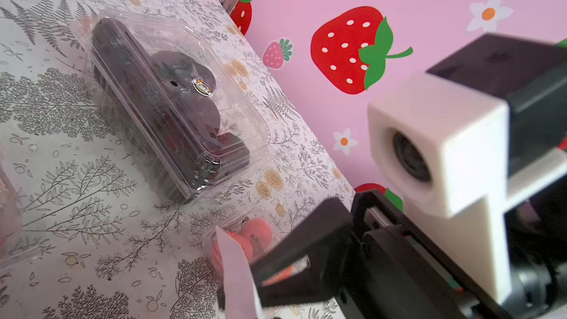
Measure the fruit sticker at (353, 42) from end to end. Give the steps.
Real size ≈ 16.5 cm
Endpoints: (334, 18), (380, 77)
Apparent size = √((380 - 334)² + (77 - 18)²) = 75 px
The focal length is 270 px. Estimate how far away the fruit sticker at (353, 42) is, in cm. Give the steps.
Depth = focal length × real size / apparent size = 270 × 16.5 / 75 = 59.4 cm
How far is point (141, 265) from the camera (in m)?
0.240
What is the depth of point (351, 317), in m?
0.148
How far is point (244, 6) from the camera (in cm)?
73.6
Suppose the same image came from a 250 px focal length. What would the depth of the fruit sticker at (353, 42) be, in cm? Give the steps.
Depth = focal length × real size / apparent size = 250 × 16.5 / 75 = 55.0 cm
